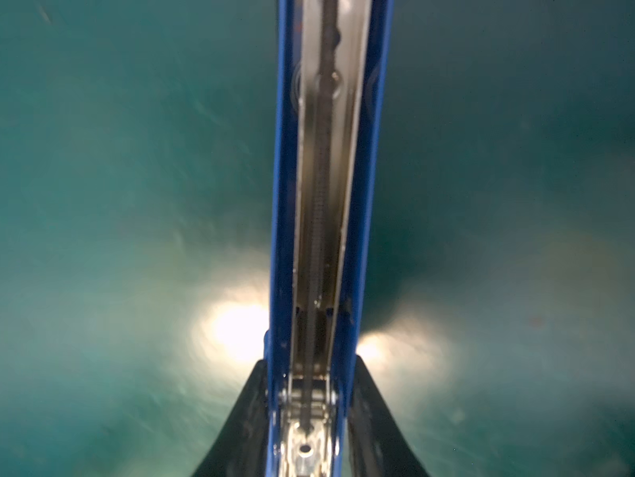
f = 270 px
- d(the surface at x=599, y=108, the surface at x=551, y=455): 118 mm
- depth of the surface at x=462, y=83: 75 mm
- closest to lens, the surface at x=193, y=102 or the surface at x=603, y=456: the surface at x=193, y=102
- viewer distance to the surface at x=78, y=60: 81 mm
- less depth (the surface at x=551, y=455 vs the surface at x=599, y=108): the surface at x=599, y=108
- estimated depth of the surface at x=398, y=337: 104 mm
